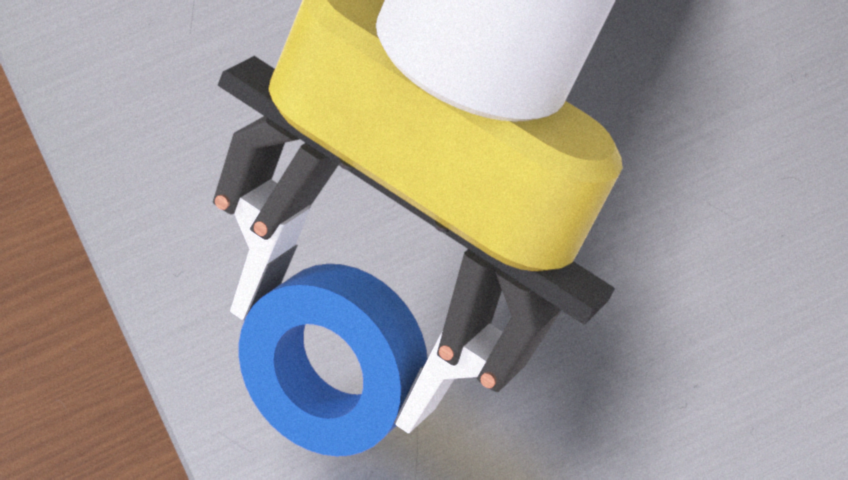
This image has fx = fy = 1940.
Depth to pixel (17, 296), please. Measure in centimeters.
161.6 cm

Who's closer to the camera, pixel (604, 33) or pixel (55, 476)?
pixel (604, 33)

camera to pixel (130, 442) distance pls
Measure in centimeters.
157.2 cm

